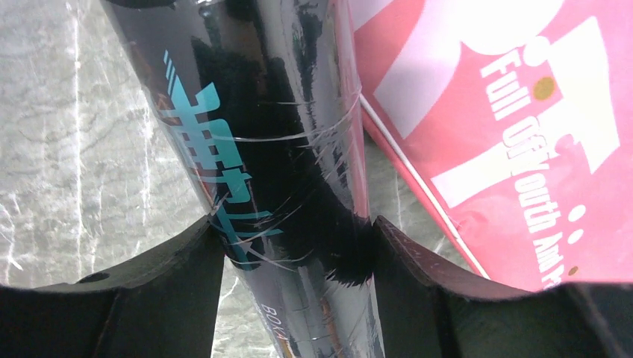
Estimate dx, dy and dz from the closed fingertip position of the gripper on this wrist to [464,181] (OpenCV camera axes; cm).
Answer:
(9.3, -1.7, 3.8)

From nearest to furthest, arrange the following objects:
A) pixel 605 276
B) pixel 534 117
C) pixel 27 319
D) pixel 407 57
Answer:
pixel 27 319 → pixel 407 57 → pixel 534 117 → pixel 605 276

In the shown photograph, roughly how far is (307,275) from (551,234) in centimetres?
17.9

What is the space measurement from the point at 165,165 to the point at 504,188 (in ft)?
0.66

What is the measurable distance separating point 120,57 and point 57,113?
0.160 ft

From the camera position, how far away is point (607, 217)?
0.672ft

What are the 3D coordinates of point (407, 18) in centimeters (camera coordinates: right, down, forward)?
(4.1, -7.2, 14.1)

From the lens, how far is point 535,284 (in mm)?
230

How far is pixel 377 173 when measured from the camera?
0.19 metres

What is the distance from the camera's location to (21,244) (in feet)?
0.68

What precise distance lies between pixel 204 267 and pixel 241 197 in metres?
0.03

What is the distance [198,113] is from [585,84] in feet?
0.62

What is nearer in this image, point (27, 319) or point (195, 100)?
point (27, 319)

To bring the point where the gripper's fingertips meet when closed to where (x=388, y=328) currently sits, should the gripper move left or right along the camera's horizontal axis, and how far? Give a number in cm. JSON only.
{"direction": "right", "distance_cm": 3.1}

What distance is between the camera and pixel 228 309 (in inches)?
9.83

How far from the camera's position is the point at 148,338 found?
0.07 m

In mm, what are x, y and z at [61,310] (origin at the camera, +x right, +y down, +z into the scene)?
(-38, 20, 48)

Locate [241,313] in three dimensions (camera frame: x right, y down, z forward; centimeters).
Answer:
(-5.8, 10.5, 25.3)

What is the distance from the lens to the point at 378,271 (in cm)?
12.7

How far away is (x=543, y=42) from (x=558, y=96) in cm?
3.2

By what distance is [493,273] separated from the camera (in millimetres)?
223

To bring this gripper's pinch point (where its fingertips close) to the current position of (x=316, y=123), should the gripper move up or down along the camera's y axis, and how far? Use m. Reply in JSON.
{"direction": "up", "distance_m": 0.034}

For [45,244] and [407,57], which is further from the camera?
[45,244]

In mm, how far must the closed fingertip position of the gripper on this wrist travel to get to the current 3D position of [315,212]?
42

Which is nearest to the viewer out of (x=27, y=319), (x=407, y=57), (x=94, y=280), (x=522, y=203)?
(x=27, y=319)

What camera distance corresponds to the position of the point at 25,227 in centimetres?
20.0

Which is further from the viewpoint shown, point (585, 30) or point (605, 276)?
point (605, 276)
